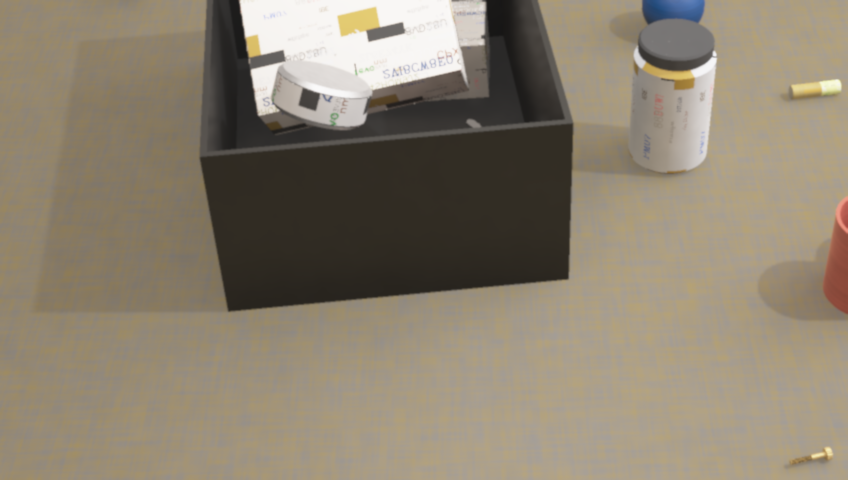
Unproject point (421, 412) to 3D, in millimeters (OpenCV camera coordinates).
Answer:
(-2, 138, 1146)

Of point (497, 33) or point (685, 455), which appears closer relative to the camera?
point (685, 455)

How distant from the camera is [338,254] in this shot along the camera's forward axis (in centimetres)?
121.4

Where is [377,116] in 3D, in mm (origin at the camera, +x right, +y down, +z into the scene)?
(-47, -125, 1450)

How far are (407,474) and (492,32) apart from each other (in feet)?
2.01

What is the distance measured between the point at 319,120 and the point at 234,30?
1.132 feet

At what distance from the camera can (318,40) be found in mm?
1310

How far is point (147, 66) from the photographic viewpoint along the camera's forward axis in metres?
1.54

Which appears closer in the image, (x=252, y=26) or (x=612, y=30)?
(x=252, y=26)

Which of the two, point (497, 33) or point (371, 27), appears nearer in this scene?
point (371, 27)

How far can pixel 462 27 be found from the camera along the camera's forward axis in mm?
1434

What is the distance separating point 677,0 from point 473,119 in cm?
25.7

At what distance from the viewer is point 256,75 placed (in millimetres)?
1311

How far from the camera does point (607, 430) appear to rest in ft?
3.68

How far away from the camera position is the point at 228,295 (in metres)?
1.23

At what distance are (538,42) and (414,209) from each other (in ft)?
0.66

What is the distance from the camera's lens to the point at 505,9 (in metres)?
1.51
